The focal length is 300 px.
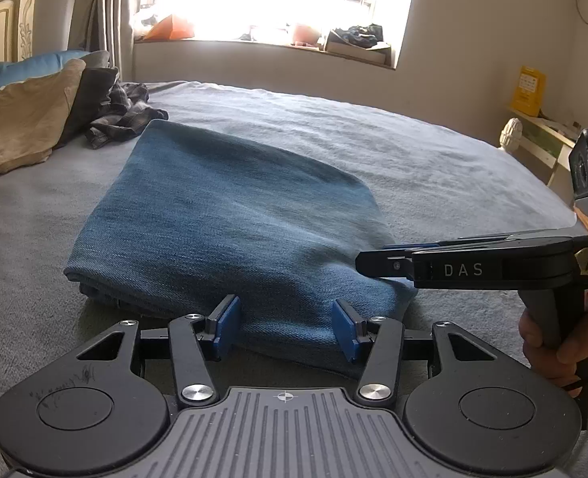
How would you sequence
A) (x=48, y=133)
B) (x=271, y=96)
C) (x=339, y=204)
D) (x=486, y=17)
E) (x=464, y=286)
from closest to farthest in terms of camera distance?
1. (x=464, y=286)
2. (x=339, y=204)
3. (x=48, y=133)
4. (x=271, y=96)
5. (x=486, y=17)

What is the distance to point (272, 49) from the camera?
4.240 feet

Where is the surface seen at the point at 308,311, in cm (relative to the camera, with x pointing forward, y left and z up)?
(16.5, -0.8, -4.1)

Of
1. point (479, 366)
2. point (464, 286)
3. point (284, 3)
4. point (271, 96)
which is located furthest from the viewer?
point (284, 3)

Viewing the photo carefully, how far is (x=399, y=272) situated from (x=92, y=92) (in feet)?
1.850

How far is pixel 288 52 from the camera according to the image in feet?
4.259

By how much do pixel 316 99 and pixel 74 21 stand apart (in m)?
1.328

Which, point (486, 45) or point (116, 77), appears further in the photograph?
point (486, 45)

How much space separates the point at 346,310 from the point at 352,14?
230.1 cm

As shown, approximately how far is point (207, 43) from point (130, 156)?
1443mm

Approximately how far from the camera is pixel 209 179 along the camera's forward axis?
221mm

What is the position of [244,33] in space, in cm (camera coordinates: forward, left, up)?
(176.7, 34.5, 146.7)

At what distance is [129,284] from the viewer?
0.458 ft

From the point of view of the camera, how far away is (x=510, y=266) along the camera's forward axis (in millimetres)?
106

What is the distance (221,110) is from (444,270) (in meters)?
0.545

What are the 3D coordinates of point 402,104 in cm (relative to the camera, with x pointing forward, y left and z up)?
(140.7, -57.7, 70.7)

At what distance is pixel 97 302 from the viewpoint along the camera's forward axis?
16.7 cm

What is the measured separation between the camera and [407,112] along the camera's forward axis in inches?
56.18

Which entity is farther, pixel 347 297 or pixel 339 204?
pixel 339 204

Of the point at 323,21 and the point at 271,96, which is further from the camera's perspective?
the point at 323,21

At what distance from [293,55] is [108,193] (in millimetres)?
1439

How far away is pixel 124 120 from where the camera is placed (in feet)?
1.395

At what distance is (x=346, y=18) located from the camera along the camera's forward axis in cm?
170.4
